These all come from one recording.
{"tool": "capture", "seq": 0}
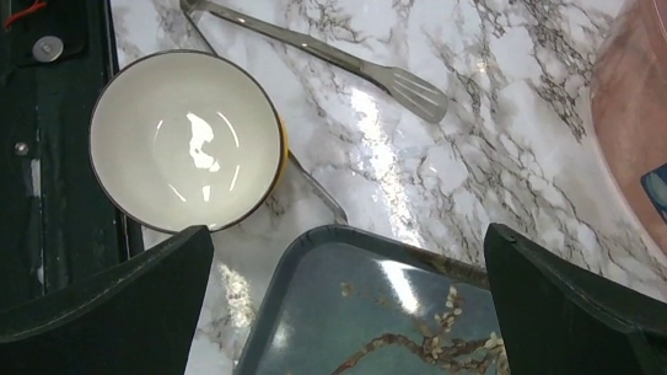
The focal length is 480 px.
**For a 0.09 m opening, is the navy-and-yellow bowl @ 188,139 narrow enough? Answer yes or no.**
No

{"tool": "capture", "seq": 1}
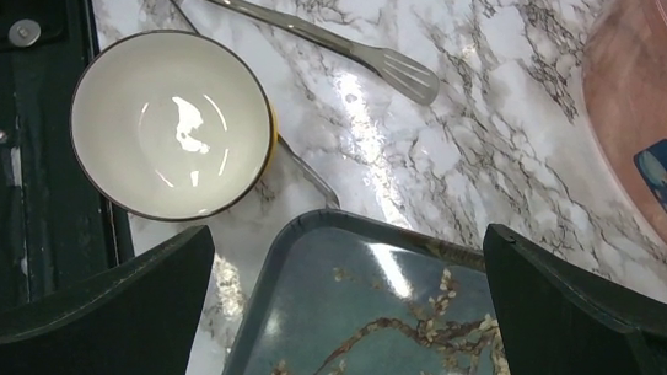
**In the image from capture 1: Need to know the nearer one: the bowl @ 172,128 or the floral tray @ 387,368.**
The bowl is closest.

